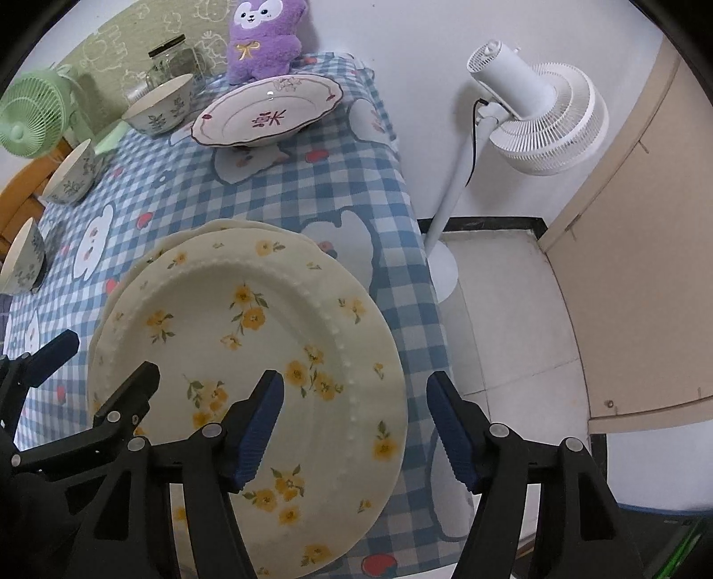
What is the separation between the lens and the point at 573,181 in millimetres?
729

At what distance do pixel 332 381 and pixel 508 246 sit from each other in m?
1.173

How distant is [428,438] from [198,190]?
0.952 feet

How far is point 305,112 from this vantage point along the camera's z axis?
261 mm

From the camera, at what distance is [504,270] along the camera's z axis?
39.46 inches

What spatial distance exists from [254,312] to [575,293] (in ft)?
3.969

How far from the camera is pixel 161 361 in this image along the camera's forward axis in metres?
0.145

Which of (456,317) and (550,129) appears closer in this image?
(550,129)

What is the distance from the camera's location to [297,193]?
21.6 centimetres

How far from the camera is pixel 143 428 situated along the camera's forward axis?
12.8 cm

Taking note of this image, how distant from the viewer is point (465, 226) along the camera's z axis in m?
1.040

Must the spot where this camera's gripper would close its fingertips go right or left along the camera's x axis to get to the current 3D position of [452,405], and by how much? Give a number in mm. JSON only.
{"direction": "right", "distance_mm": 34}

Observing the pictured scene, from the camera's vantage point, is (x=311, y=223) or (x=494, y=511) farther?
(x=311, y=223)

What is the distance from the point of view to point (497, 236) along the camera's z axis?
1061 mm

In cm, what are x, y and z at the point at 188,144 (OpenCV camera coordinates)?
(-21.4, -20.8, 26.1)

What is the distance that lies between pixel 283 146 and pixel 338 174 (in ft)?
0.269

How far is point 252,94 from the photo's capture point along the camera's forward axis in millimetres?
267

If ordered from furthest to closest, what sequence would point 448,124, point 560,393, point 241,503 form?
point 560,393 > point 448,124 > point 241,503

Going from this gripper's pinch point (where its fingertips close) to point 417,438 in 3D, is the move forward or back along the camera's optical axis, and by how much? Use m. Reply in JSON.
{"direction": "forward", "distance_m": 0.019}

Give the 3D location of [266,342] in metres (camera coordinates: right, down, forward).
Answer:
(-0.051, 0.022, 0.153)

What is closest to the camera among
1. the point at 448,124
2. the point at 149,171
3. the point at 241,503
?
the point at 241,503

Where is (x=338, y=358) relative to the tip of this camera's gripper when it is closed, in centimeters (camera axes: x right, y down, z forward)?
(-0.9, -1.0, 0.7)

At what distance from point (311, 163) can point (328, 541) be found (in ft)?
0.936

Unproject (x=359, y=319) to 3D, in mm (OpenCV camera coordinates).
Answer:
(3, 7, 138)

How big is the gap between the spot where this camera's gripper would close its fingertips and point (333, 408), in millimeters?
21

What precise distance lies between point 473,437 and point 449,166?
83.7 cm

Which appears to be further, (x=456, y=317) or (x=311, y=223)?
(x=456, y=317)
